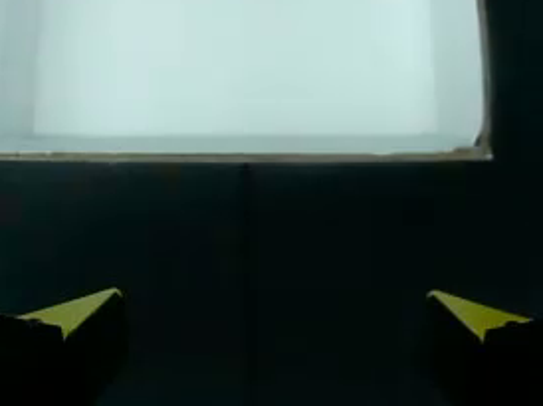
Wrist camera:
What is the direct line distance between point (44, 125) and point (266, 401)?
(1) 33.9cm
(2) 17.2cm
(1) 33.9cm
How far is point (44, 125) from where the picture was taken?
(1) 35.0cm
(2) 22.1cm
(1) 35.0cm
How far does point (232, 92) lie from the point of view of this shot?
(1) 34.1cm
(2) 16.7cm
(1) 34.1cm
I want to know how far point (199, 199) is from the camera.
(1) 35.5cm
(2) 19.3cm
(1) 35.5cm
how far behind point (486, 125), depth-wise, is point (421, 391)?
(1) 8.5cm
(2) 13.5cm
(2) 13.5cm
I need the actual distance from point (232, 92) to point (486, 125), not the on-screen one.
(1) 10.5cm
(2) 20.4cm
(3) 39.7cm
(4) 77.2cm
(2) 20.4cm
